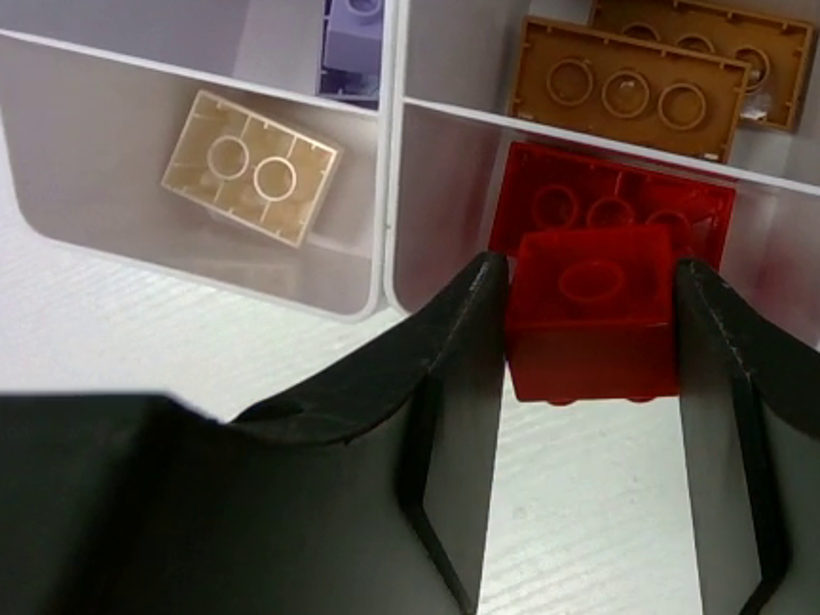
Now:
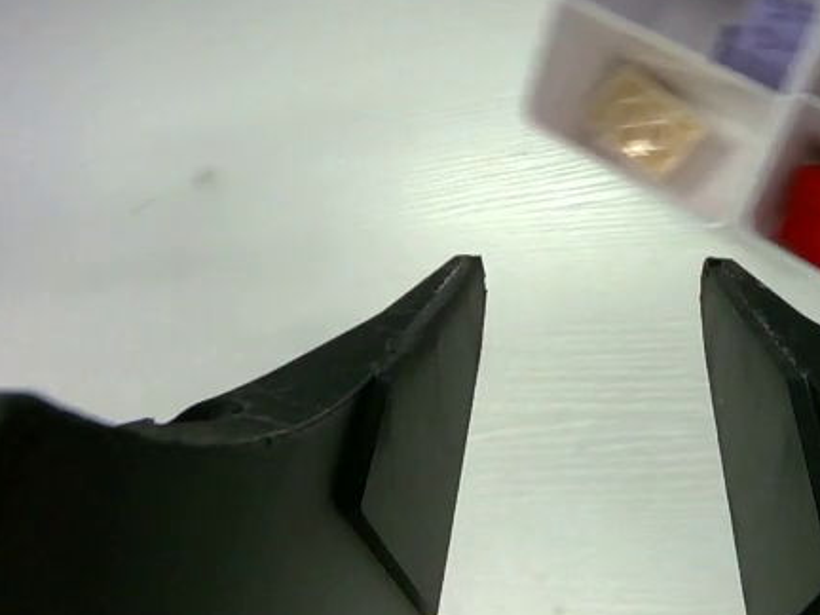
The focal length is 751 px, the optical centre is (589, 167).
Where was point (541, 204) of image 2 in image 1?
[167, 306]
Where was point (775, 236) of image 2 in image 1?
hidden
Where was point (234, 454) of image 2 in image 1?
on the gripper
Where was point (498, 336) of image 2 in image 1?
hidden
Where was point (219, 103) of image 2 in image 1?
out of view
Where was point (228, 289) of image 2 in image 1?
out of view
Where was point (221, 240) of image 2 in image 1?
out of view
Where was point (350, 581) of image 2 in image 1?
on the gripper
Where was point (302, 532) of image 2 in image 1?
on the gripper
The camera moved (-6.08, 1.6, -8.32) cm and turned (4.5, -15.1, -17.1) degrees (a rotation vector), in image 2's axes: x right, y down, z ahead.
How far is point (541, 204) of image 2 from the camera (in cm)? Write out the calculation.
In image 1: (167, 306)
Lens distortion: small
Without the rotation = (167, 306) rotated by (-4.5, 15.1, 17.1) degrees = (366, 258)
Parallax in x = 366 - 541 = -175 px
Pixels from centre = 366 - 589 = -223 px
Depth = (focal length * move right - pixels from centre * move ahead) / parallax = (751 * (-6.08) - (-223) * (-8.32)) / (-175) = (-4566.08 - 1855.36) / (-175) = -6421.44 / (-175) = 36.7 cm
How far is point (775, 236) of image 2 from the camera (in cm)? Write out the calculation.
In image 1: hidden, so can't triangulate
Depth by eye ≈ 28.0 cm
